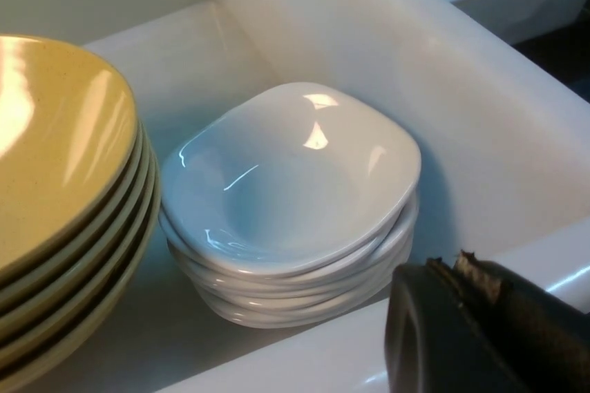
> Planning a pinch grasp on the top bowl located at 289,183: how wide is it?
About 12.5 cm across.
